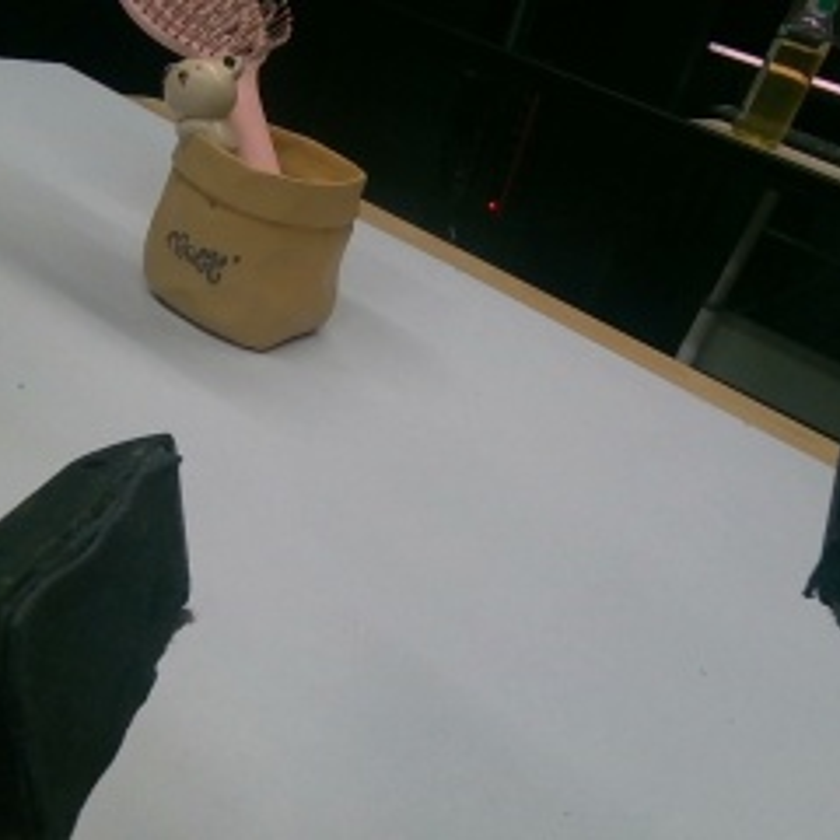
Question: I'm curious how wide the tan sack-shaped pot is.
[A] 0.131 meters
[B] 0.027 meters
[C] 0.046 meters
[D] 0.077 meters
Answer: [D] 0.077 meters

